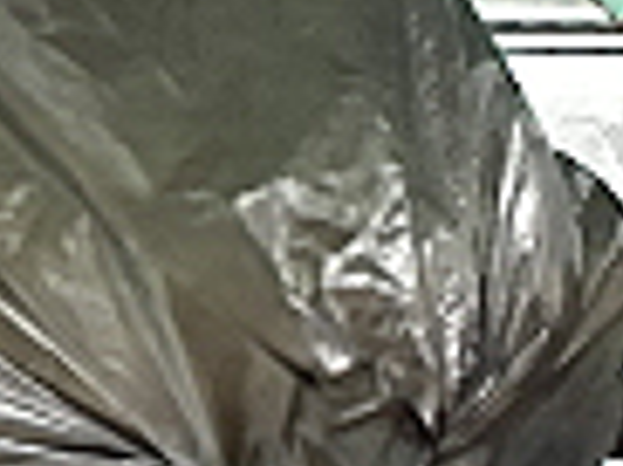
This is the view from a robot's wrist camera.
depth at pixel [290, 387] - 133 mm
pixel [290, 250] depth (from camera) - 132 mm
pixel [263, 359] depth value - 133 mm
distance pixel [537, 291] to pixel [277, 243] - 62 mm
depth of pixel [537, 291] - 151 mm
